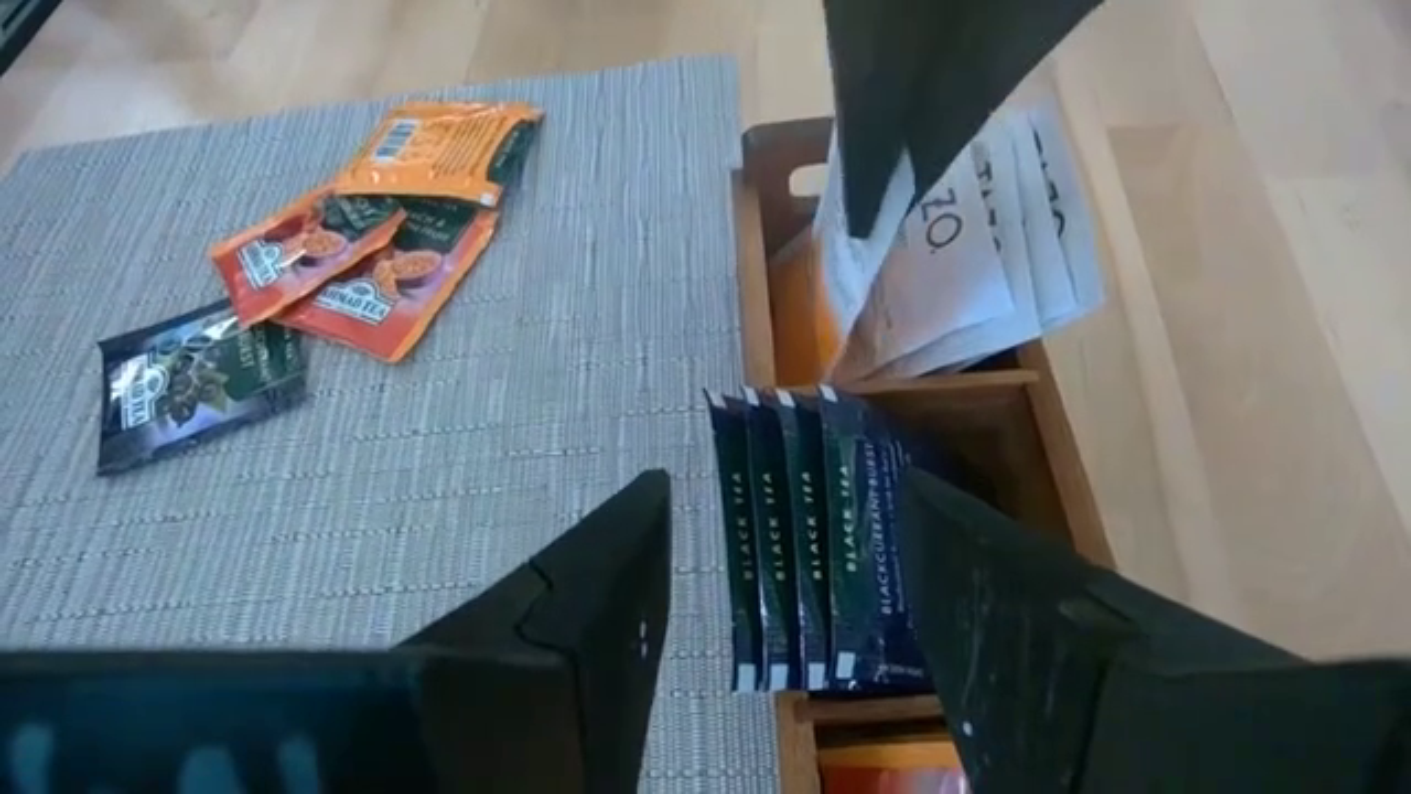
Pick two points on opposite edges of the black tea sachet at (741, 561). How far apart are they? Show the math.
Actual size ≈ 6.2 cm
Opposite edges: (726, 400), (753, 690)
Apparent size = √((753 - 726)² + (690 - 400)²) = 291 px
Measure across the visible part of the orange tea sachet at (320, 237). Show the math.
Actual size ≈ 7.4 cm
Opposite edges: (228, 289), (390, 199)
Apparent size = √((390 - 228)² + (289 - 199)²) = 185 px
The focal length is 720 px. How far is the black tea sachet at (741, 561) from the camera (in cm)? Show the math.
Depth = focal length · actual size / apparent size = 720 · 6.2 / 291 = 15.3 cm
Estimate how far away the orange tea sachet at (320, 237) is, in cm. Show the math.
Depth = focal length · actual size / apparent size = 720 · 7.4 / 185 = 28.8 cm
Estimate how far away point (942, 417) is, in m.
0.18
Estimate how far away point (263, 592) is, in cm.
22.9
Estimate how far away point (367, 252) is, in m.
0.28
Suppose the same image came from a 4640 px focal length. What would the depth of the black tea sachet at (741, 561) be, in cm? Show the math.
Depth = focal length · actual size / apparent size = 4640 · 6.2 / 291 = 98.9 cm
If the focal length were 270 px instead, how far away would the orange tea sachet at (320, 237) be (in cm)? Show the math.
Depth = focal length · actual size / apparent size = 270 · 7.4 / 185 = 10.8 cm
